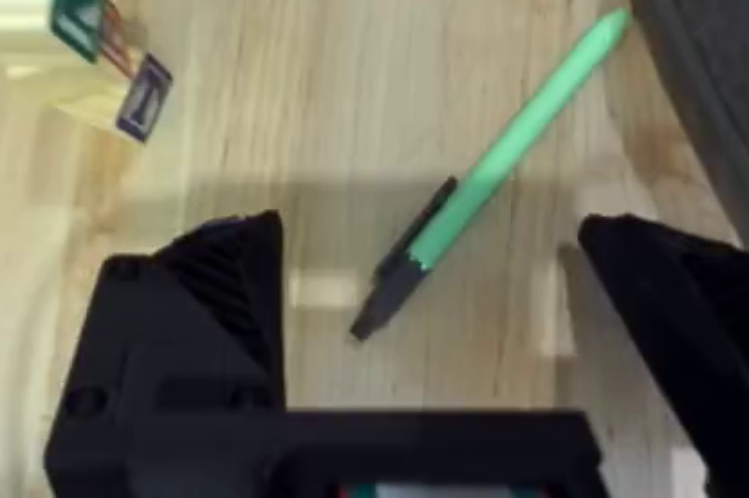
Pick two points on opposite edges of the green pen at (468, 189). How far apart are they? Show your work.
Real size ≈ 14.3 cm
Edge pixels: (352, 331), (614, 12)
Apparent size = √((614 - 352)² + (331 - 12)²) = 413 px
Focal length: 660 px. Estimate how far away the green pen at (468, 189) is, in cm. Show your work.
Distance from the camera = focal length × real size / apparent size = 660 × 14.3 / 413 = 22.9 cm
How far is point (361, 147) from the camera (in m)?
0.240
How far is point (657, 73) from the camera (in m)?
0.229
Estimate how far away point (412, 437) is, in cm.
10.2
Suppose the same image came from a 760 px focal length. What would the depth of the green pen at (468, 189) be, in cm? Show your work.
Distance from the camera = focal length × real size / apparent size = 760 × 14.3 / 413 = 26.3 cm
